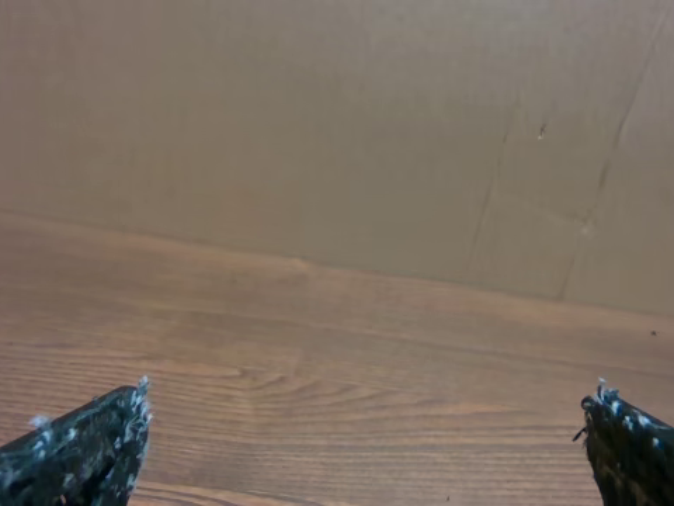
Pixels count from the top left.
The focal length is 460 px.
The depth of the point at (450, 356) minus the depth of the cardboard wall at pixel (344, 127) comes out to -109 millimetres.
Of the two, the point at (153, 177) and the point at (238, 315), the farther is the point at (153, 177).
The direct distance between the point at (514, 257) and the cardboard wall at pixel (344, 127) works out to 296 millimetres.
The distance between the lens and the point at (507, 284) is 642 millimetres.
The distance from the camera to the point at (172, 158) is 615 millimetres.
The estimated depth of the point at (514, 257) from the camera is 626 millimetres.
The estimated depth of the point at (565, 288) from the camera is 637 millimetres.
